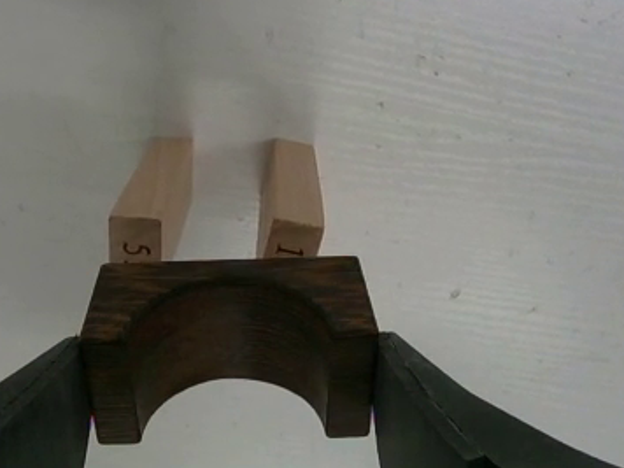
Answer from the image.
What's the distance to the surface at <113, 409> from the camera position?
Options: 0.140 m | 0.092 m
0.140 m
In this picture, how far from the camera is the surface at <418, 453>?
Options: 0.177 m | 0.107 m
0.107 m
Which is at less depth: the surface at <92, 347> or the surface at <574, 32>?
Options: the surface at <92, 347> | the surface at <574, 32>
the surface at <92, 347>
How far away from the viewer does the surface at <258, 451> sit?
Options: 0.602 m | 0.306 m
0.306 m
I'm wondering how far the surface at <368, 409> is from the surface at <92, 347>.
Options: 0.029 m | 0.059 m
0.059 m
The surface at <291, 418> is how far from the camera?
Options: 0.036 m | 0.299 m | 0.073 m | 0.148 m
0.299 m
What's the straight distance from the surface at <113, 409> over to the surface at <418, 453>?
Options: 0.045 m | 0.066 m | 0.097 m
0.066 m
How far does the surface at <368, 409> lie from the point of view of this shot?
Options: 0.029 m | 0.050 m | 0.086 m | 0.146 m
0.146 m
